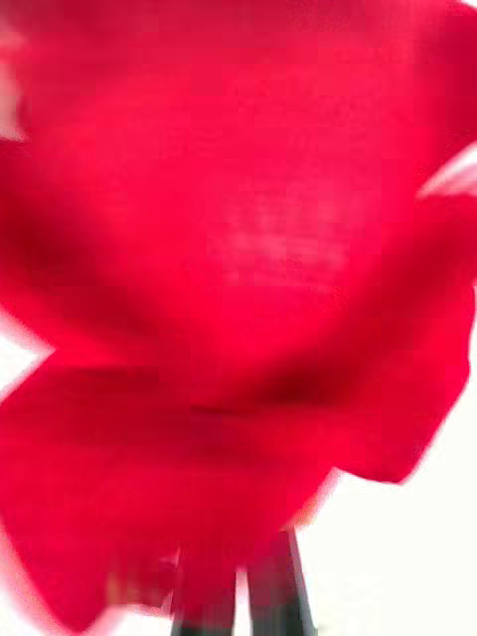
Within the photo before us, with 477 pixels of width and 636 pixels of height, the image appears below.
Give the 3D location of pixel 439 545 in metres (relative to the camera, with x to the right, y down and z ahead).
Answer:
(0.053, 0.058, 0.099)

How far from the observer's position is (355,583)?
0.104m

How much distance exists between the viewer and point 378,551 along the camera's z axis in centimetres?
10.1

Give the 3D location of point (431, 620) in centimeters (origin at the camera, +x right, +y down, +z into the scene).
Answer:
(5.3, 8.0, 10.3)

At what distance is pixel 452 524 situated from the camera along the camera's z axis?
0.098m

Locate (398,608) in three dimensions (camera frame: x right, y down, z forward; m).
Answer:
(0.044, 0.078, 0.104)

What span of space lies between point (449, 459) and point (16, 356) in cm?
11.3

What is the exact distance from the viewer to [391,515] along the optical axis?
99 millimetres

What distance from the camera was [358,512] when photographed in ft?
0.328

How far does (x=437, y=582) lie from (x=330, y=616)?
3.0cm

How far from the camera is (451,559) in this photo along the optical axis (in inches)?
3.92

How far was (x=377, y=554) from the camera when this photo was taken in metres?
0.101

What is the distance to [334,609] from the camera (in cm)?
10.6

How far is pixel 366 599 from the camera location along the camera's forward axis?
105mm
